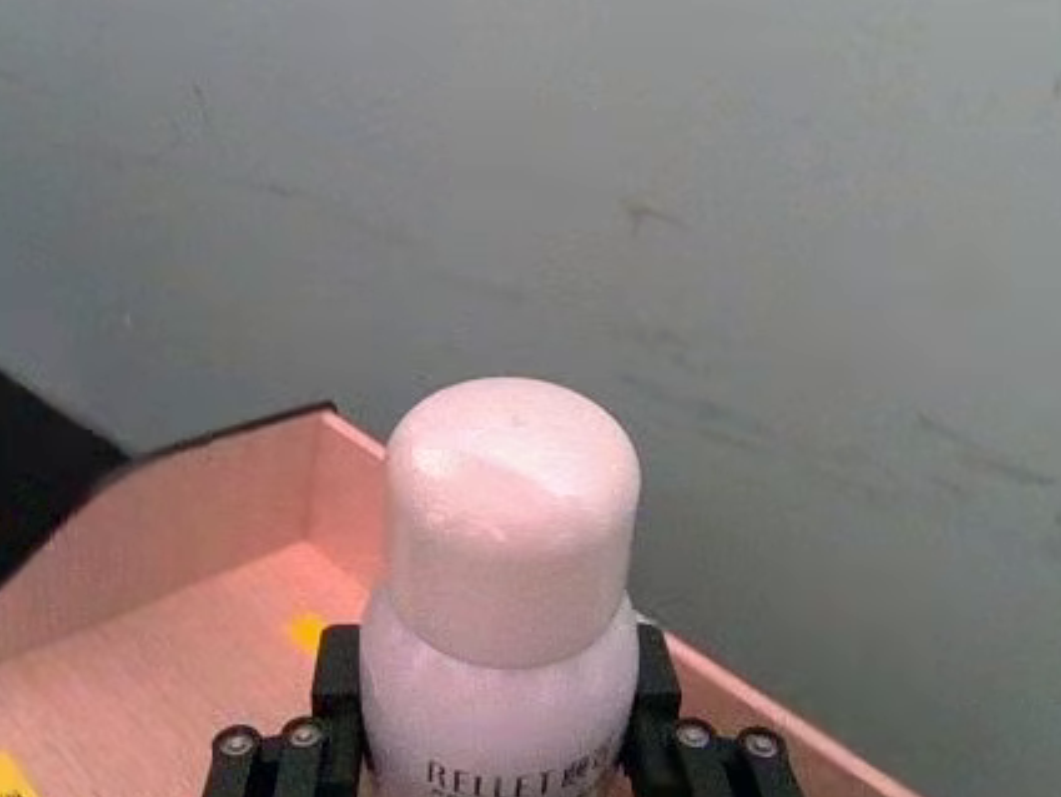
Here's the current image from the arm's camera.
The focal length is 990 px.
Measured across, the lid comes to three centimetres.
In camera coordinates, the lid has a depth of twelve centimetres.
Looking through the camera, the bottle is about twelve centimetres away.
